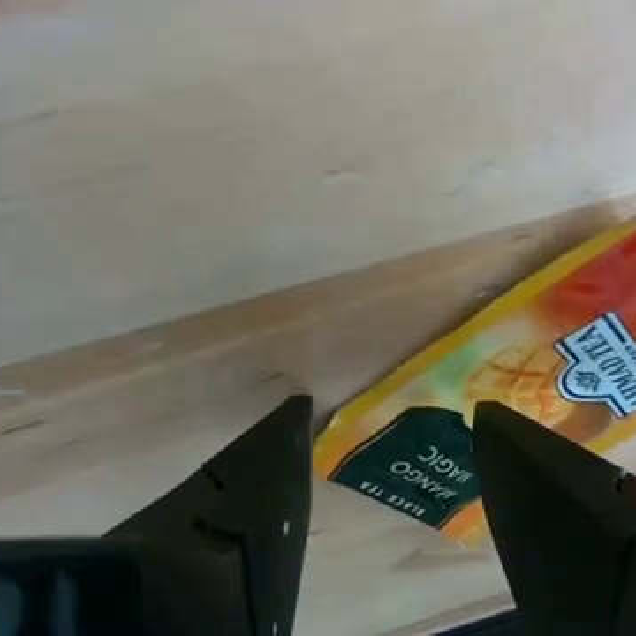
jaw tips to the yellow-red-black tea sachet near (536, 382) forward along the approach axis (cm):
0.7
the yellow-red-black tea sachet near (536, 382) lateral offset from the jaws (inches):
right 1.1
